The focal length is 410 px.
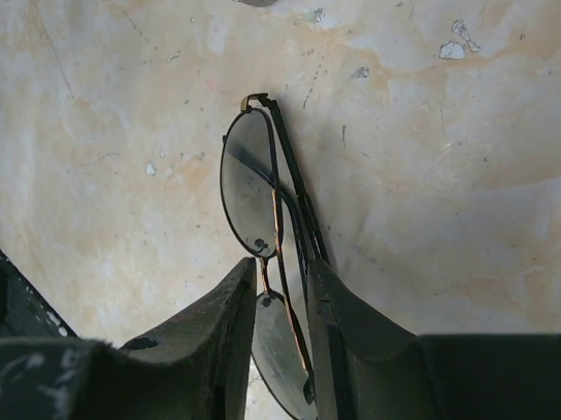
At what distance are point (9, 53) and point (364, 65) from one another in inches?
12.10

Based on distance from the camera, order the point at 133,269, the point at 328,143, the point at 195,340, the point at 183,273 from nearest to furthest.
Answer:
the point at 195,340 < the point at 328,143 < the point at 183,273 < the point at 133,269

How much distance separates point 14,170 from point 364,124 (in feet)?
1.060

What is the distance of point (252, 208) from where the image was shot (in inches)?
6.64

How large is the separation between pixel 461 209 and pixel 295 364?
0.310 ft

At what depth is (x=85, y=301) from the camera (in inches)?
12.05

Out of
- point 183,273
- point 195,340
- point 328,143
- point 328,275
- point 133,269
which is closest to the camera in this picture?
point 195,340

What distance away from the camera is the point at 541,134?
11.8 cm

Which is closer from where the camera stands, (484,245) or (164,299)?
(484,245)

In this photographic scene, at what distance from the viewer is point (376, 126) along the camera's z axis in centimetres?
15.0

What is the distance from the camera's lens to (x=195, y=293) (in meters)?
0.227

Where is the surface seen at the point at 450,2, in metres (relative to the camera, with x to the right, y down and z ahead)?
(0.055, -0.068, 0.128)

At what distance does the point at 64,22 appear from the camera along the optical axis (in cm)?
26.7

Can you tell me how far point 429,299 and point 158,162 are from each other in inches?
6.33

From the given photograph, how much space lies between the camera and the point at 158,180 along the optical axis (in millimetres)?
232

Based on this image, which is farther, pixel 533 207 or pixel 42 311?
pixel 42 311

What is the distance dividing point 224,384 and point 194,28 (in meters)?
0.178

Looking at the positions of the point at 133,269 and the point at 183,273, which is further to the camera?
the point at 133,269

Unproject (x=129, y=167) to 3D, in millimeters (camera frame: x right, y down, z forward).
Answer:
(-91, -26, 247)

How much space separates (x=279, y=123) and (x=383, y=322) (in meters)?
0.108

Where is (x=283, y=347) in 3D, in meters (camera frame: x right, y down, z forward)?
(0.001, 0.060, 0.175)

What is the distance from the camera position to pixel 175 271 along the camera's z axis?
235 mm

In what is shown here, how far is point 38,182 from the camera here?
32.4 cm
